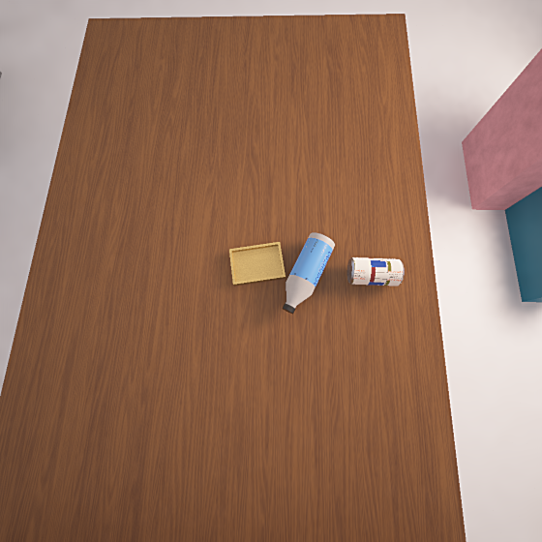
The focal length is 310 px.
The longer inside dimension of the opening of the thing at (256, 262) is 4.8 inches.
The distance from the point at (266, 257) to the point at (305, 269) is 4.9 inches.
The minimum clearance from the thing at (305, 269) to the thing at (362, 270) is 1.9 inches.
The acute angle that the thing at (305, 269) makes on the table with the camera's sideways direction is 63 degrees.
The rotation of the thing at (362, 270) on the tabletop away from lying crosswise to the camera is 3 degrees.
